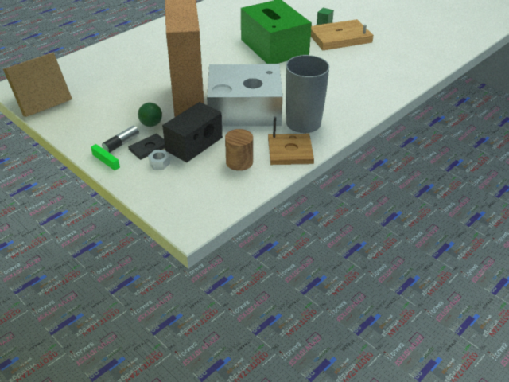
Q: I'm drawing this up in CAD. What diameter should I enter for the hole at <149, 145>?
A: Around 2 cm.
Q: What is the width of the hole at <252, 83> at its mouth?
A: Around 4 cm.
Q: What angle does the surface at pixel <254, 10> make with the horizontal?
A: Around 0°.
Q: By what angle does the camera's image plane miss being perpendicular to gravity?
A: Around 48°.
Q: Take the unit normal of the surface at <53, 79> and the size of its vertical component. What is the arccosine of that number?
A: Around 64°.
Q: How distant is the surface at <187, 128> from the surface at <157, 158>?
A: Around 8 cm.
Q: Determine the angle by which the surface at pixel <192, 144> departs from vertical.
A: Around 0°.
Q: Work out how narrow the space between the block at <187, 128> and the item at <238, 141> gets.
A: Around 4 cm.
